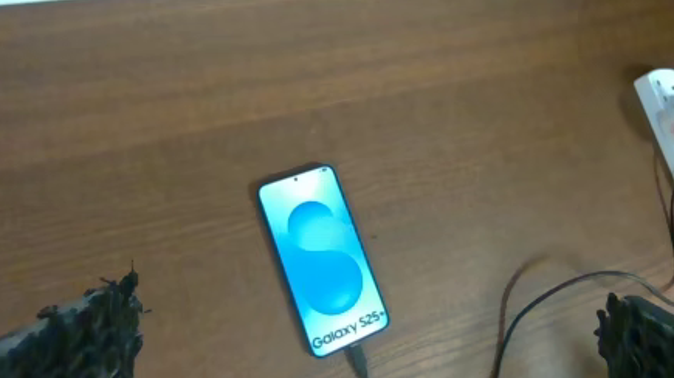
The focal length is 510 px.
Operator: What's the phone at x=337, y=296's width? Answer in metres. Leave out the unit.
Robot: 0.073
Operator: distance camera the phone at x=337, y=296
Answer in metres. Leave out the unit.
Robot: 0.444
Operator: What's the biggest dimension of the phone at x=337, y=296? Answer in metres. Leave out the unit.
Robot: 0.159
